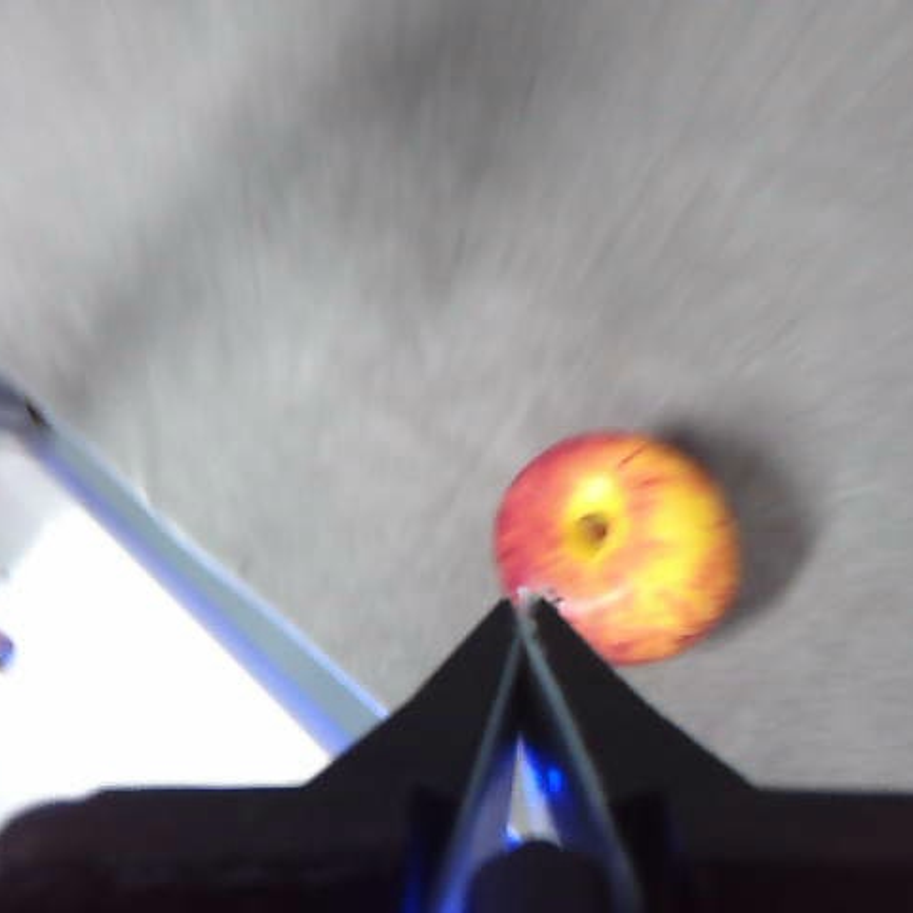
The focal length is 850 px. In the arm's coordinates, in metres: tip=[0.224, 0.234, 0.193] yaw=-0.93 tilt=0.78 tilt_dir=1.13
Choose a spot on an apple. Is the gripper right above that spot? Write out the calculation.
Apple: at (621, 543)
Going straight down, the gripper lands at: (741, 676)
Error right in the picture ~ -0.021 m
Error up in the picture ~ 0.036 m
Picture right, in the arm's axes = (cos(yaw), sin(yaw)) = (cos(-0.93), sin(-0.93)) = (0.598, -0.802)
Picture up, in the arm's axes = (-sin(yaw), cos(yaw)) = (0.802, 0.598)
Move = error right * picture right + error up * picture up = -0.021 * (0.598, -0.802) + 0.036 * (0.802, 0.598) = (0.016, 0.038) m
New position = tip + move = (0.224, 0.234) + (0.016, 0.038) = (0.240, 0.272) m
Distance to move = sqrt(0.016**2 + 0.038**2) = 0.041 m
Lined up (within 0.02 m)? 0.041 >= 0.02, so no
